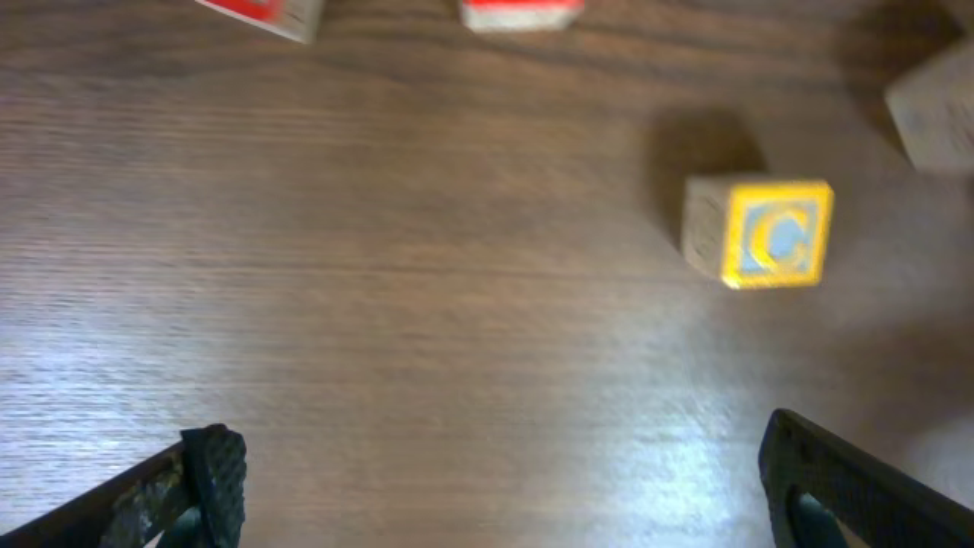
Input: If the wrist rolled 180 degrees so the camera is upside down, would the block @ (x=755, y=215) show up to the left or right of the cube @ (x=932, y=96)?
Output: Right.
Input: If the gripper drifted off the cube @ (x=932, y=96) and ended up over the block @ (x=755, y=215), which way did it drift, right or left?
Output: Left.
